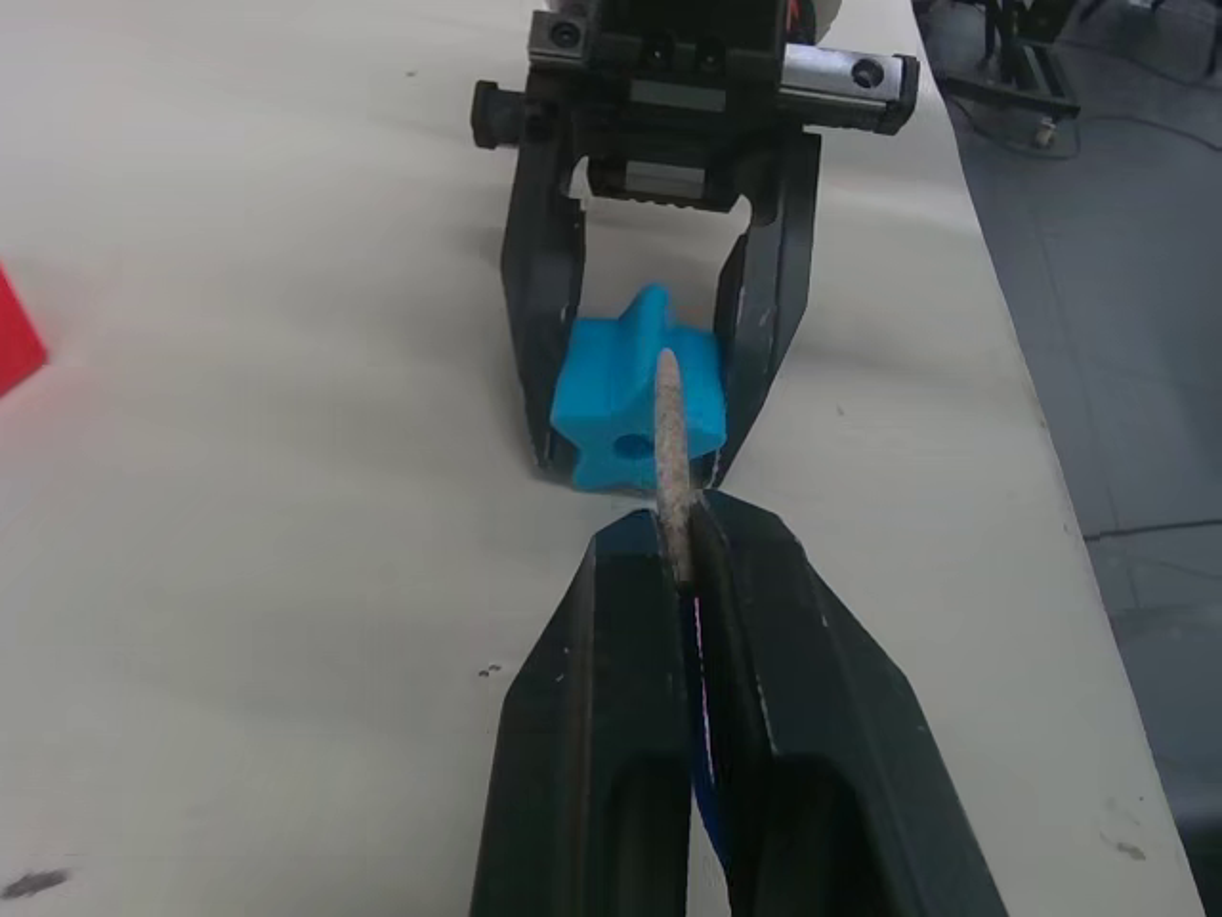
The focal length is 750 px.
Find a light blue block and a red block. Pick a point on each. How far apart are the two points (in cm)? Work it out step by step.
Light blue block: at (604, 390), depth ≈ 14.8 cm
Red block: at (23, 352), depth ≈ 16.0 cm
Difference across the image ≈ 12.6 cm
Depth difference = 16.0 - 14.8 = 1.2 cm
Straight-line distance = sqrt(difference across the image^2 + depth difference^2) = sqrt(12.6^2 + 1.2^2) = 12.7 cm
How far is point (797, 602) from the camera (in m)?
0.07
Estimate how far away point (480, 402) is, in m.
0.17
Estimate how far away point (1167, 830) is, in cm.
12.6
